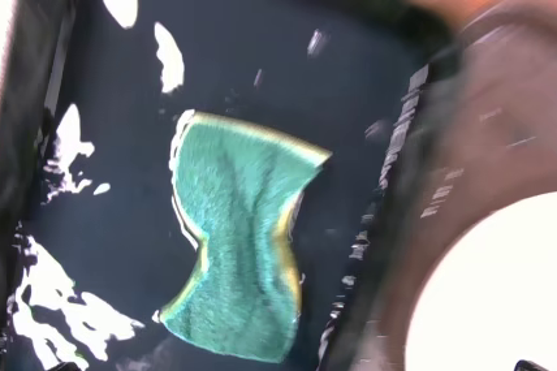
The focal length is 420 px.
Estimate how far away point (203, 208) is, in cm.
19.6
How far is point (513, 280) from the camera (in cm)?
26.5
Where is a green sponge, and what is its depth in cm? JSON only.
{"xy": [244, 168], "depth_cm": 19.6}
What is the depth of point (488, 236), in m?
0.255
